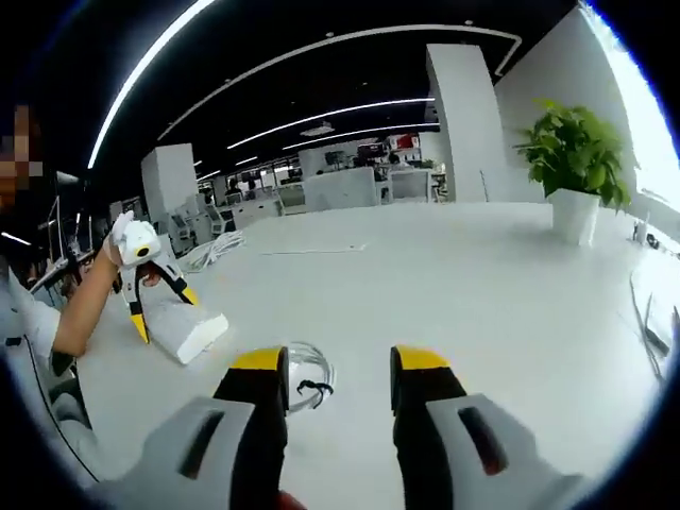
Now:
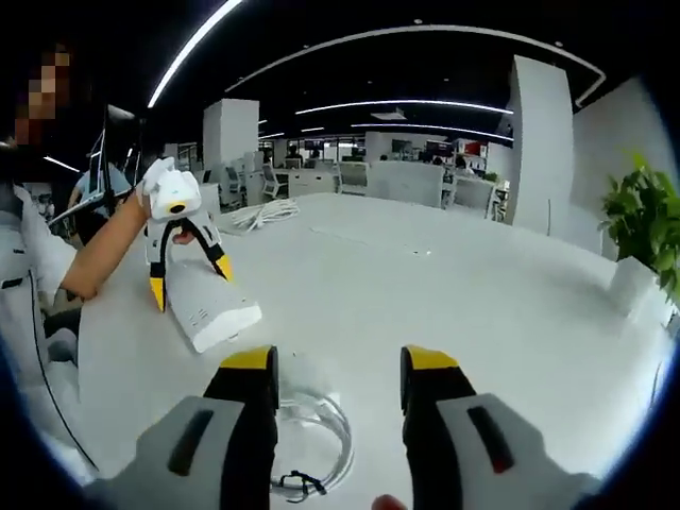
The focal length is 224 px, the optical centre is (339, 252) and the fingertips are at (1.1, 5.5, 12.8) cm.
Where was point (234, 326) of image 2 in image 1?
[208, 336]
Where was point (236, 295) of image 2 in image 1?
[204, 314]
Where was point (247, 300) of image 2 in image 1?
[214, 314]
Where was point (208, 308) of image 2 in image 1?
[184, 327]
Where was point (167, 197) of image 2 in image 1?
[133, 243]
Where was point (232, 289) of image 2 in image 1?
[199, 310]
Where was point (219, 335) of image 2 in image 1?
[197, 346]
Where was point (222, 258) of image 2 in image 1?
[187, 289]
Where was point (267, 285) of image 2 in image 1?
[230, 305]
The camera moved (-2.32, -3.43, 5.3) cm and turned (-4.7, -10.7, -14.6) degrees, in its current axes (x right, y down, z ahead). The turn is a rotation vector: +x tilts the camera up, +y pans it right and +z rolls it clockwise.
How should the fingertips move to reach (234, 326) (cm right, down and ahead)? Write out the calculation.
In image 1: (208, 336)
Lens distortion: large, but it mostly cancels out here
Without the rotation = (208, 336) rotated by (4.7, 10.7, 14.6) degrees = (248, 283)
Disparity in y = 283 - 326 = -43 px
Pixels from centre = 283 - 252 = 31 px
Depth = (focal length × move down - pixels from centre × move ahead) / disparity = (224 × (-3.43) - 31 × 5.3) / (-43) = (-768.32 - 164.3) / (-43) = -932.62 / (-43) = 21.7 cm
Right of the camera ≈ -11.5 cm
Down from the camera ≈ 8.2 cm
Offset = (right, down, depth) - fingertips = (-11.5, 8.2, 21.7) - (1.1, 5.5, 12.8) = (-12.6, 2.7, 8.9) cm
Between the fingers? no
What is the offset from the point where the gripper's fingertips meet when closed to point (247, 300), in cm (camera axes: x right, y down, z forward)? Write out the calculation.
In image 1: (214, 314)
Lens distortion: large, but it mostly cancels out here
Without the rotation = (214, 314) rotated by (4.7, 10.7, 14.6) degrees = (257, 265)
Disparity in y = 265 - 300 = -35 px
Pixels from centre = 265 - 252 = 13 px
Depth = (focal length × move down - pixels from centre × move ahead) / disparity = (224 × (-3.43) - 13 × 5.3) / (-35) = (-768.32 - 68.9) / (-35) = -837.22 / (-35) = 23.9 cm
Right of the camera ≈ -10.7 cm
Down from the camera ≈ 5.5 cm
Offset = (right, down, depth) - fingertips = (-10.7, 5.5, 23.9) - (1.1, 5.5, 12.8) = (-11.8, 0.0, 11.1) cm
Between the fingers? no
